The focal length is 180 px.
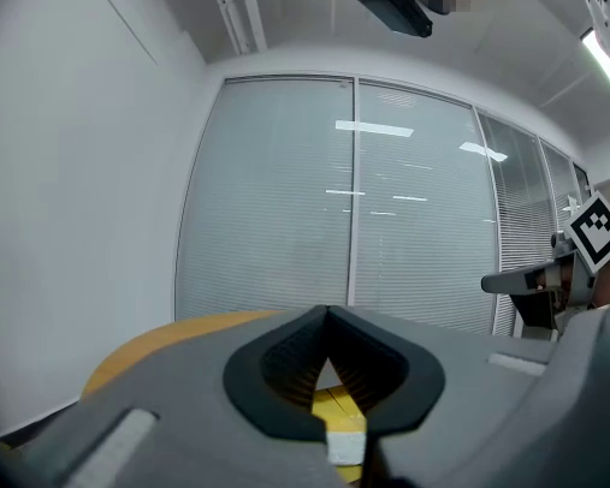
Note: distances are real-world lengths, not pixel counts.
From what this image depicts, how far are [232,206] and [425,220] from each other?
1.186 meters

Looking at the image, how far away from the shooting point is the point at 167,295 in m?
1.061

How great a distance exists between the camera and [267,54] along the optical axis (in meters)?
1.103

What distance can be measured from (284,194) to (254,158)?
1.070ft

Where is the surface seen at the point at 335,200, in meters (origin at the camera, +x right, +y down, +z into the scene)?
(0.172, -0.254, 1.015)

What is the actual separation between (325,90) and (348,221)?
101.1 centimetres

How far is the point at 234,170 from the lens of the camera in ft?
3.536

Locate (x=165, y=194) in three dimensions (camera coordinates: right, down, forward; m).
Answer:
(-0.970, -0.313, 1.077)

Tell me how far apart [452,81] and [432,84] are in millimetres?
324

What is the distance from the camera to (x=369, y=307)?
3.195 feet

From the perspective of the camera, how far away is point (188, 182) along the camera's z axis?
109.1cm

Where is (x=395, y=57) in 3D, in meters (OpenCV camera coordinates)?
(0.784, -1.695, 1.007)

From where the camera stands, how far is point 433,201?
960 mm

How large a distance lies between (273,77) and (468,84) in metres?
1.899

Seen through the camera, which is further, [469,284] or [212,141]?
[212,141]

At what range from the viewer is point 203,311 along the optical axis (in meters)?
1.059

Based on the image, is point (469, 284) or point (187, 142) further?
point (187, 142)

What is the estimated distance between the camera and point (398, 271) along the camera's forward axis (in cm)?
96.7

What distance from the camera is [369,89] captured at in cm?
102.1

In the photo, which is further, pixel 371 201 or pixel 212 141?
pixel 212 141

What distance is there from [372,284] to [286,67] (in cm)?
175.0
